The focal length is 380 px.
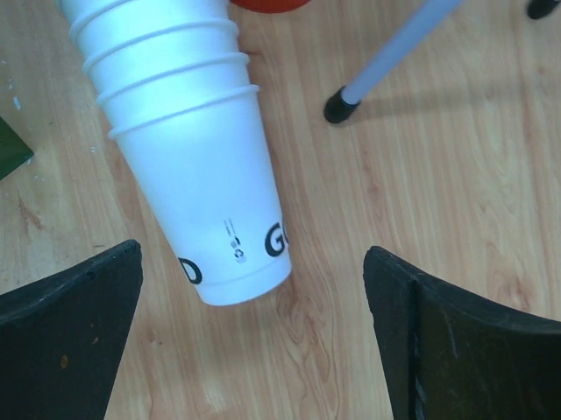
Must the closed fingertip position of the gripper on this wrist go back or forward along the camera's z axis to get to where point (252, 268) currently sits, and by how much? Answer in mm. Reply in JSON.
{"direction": "forward", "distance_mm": 55}

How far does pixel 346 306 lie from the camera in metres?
0.288

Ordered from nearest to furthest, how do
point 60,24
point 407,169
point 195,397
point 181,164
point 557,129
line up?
point 181,164 → point 60,24 → point 195,397 → point 407,169 → point 557,129

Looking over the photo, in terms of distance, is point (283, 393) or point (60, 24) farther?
point (283, 393)

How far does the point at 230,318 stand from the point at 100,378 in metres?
0.161

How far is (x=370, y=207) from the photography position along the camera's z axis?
28.8 centimetres

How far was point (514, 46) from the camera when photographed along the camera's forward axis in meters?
0.309

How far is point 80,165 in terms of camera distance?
0.800 feet

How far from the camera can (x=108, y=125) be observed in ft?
0.810

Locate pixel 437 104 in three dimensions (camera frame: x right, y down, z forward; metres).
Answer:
(0.123, -0.083, 0.297)

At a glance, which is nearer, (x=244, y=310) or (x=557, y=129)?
(x=244, y=310)

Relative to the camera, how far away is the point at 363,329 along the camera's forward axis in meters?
0.291

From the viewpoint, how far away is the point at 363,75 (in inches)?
9.00

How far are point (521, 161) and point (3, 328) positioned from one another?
358mm

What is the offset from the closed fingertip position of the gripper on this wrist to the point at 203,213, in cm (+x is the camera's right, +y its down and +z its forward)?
(-2.8, -1.5, 4.4)

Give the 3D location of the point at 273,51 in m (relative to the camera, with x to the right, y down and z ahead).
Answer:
(-0.005, -0.114, 0.268)

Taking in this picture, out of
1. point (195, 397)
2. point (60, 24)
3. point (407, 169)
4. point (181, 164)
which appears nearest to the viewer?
point (181, 164)

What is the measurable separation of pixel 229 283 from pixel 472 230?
212 millimetres

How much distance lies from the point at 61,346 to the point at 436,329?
0.089m

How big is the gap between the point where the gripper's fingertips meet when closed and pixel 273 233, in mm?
63

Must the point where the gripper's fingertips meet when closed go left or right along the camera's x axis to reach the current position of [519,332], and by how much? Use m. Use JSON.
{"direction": "right", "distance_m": 0.049}

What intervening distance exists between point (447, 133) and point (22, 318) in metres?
0.302

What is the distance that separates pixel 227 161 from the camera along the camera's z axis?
0.622ft

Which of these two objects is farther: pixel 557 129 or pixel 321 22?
pixel 557 129

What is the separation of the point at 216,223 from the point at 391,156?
0.159 meters

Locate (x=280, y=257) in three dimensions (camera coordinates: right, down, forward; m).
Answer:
(0.000, 0.027, 0.215)

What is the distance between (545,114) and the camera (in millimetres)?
318
